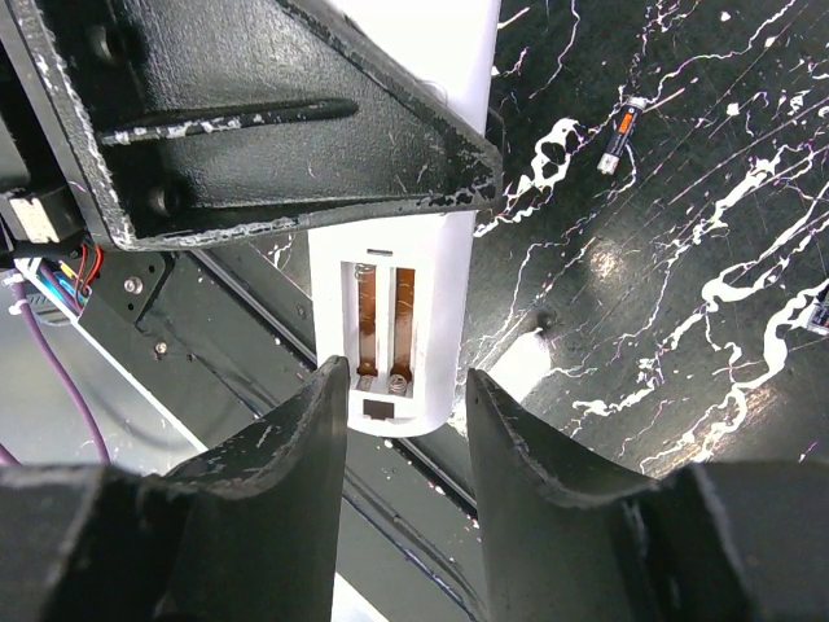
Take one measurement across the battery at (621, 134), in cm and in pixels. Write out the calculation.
True span ~ 4.6 cm
Endpoints: (603, 173), (639, 97)
Span in the image = sqrt((639 - 603)**2 + (173 - 97)**2) = 84 px
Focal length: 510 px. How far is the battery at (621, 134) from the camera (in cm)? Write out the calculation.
Distance = focal length * true span / span in the image = 510 * 4.6 / 84 = 27.9 cm
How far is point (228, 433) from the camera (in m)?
0.411
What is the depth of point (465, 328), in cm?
34.3
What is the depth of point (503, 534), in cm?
8.6
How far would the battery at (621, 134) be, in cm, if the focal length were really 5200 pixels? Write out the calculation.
Distance = focal length * true span / span in the image = 5200 * 4.6 / 84 = 284.8 cm
